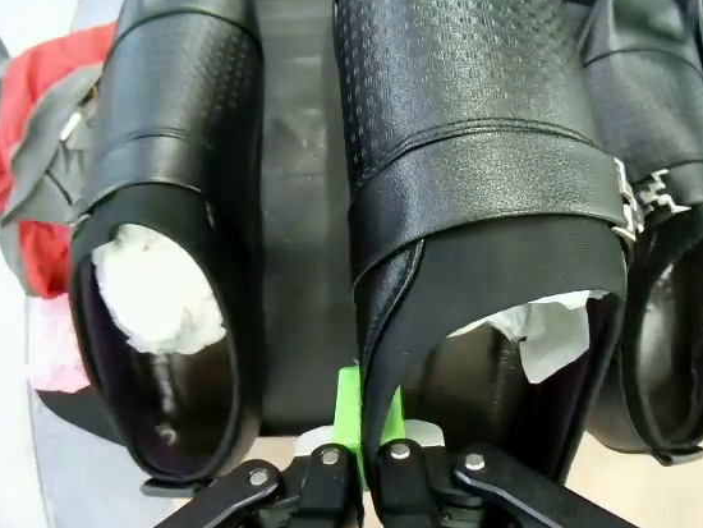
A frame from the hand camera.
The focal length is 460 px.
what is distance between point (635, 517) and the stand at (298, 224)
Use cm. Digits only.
36.4

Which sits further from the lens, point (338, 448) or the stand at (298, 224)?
stand at (298, 224)

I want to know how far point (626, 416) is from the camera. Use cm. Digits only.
17.4

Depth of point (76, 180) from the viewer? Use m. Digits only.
0.462

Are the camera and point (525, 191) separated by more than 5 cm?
Yes.

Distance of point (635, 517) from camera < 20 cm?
No.

